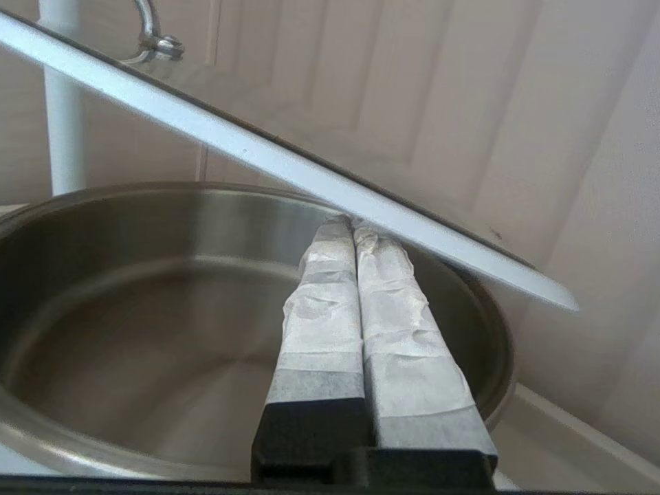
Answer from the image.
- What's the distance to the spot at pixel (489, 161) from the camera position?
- 0.387m.
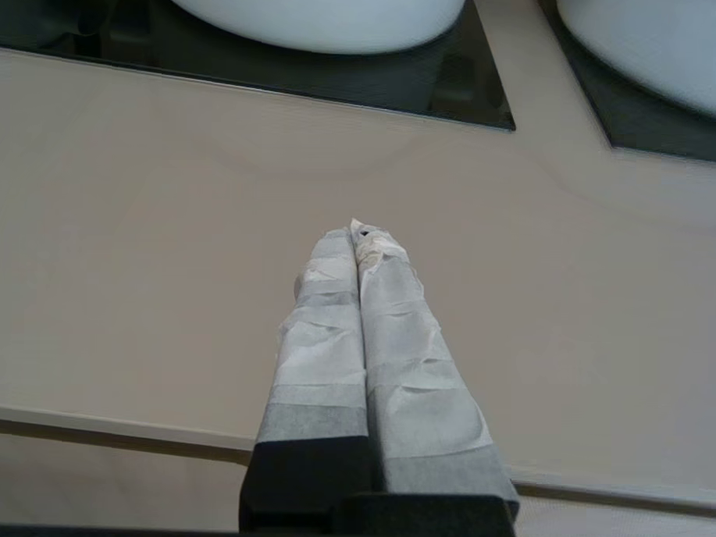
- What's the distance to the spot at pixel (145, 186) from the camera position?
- 0.298m.
